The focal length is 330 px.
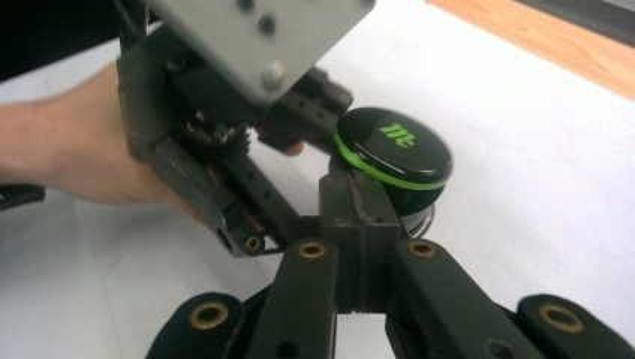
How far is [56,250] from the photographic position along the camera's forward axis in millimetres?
229

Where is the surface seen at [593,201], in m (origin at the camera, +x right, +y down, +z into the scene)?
(0.176, 0.014, 0.205)

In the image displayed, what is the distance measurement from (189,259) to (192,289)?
0.021m

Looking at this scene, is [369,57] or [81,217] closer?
[81,217]

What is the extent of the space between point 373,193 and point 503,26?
0.353 m

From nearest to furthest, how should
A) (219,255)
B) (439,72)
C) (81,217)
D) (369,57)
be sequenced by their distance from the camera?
(219,255) < (81,217) < (439,72) < (369,57)

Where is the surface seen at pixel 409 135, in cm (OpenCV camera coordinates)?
(3.1, -1.4, 10.7)

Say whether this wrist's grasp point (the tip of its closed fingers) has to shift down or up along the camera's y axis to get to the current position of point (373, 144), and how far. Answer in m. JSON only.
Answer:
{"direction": "up", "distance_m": 0.017}

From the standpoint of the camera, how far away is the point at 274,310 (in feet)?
0.177

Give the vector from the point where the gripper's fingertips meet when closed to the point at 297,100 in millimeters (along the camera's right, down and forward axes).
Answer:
(-18, -42, 33)

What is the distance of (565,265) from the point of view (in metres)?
0.186

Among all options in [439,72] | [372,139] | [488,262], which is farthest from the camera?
[439,72]

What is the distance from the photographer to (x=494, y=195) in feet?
0.707

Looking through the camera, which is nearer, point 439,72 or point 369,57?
point 439,72

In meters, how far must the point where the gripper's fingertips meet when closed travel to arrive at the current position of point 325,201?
0.027

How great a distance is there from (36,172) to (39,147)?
1.4 centimetres

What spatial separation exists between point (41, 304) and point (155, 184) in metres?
0.144

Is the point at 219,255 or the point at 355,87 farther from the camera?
the point at 355,87

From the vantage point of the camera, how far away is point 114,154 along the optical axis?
0.471ft

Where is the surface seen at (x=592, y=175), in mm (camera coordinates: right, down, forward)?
(183, -2, 214)

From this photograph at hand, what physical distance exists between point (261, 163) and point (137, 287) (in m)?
0.118

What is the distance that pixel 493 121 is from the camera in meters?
0.250

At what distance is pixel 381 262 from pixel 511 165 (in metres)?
0.195

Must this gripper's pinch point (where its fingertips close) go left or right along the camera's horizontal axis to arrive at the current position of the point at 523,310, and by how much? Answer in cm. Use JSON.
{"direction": "right", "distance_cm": 2.7}

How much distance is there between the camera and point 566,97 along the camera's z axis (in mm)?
253

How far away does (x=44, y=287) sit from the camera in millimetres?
215

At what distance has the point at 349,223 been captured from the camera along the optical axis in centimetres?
7.7
